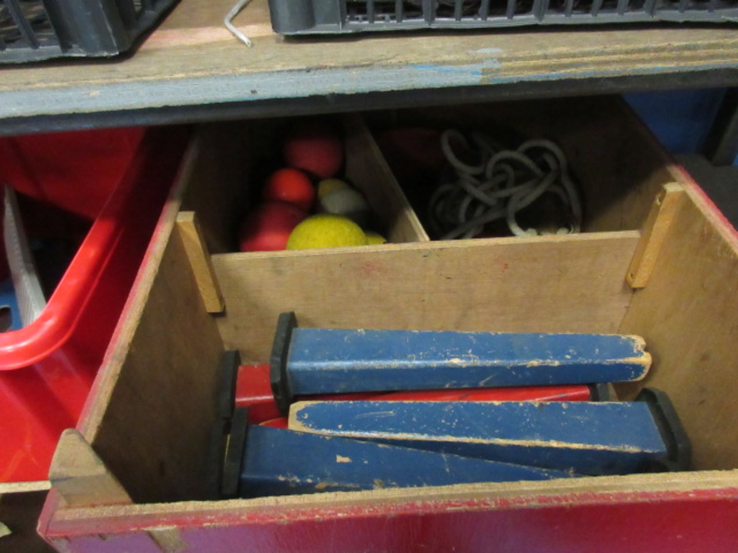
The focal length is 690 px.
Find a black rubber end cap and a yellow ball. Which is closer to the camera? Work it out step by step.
Black rubber end cap: pixel (282, 361), depth ≈ 53.0 cm
Yellow ball: pixel (326, 233), depth ≈ 59.7 cm
Compare the depths: 53.0 < 59.7
Closer: black rubber end cap
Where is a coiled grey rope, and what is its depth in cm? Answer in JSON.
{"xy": [499, 186], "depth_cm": 70.5}
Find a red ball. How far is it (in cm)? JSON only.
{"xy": [269, 226], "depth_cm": 64.0}
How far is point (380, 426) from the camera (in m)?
0.507
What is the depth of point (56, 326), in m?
0.475
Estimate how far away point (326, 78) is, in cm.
42.7
